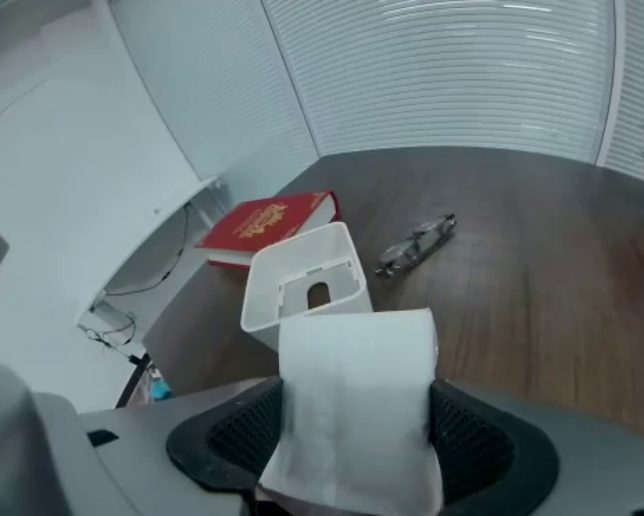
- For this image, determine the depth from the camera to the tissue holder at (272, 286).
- around 28.7cm
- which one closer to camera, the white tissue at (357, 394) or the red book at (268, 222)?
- the white tissue
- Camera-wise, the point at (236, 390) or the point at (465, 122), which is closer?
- the point at (236, 390)
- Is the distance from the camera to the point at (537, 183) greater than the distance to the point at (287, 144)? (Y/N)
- N
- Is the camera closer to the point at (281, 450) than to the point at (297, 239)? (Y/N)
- Y
